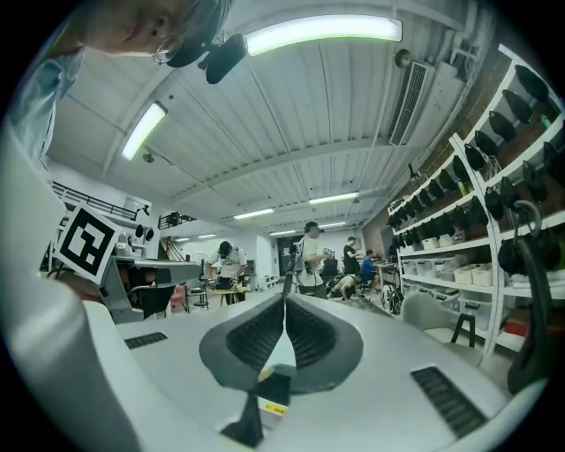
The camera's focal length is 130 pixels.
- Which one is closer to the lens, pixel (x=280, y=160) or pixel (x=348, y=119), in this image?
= pixel (x=348, y=119)
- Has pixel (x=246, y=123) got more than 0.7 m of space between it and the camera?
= Yep.
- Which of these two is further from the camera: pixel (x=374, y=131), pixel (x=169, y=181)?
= pixel (x=169, y=181)
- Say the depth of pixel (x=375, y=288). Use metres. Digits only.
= 3.43
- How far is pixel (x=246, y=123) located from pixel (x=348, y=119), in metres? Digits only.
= 1.50
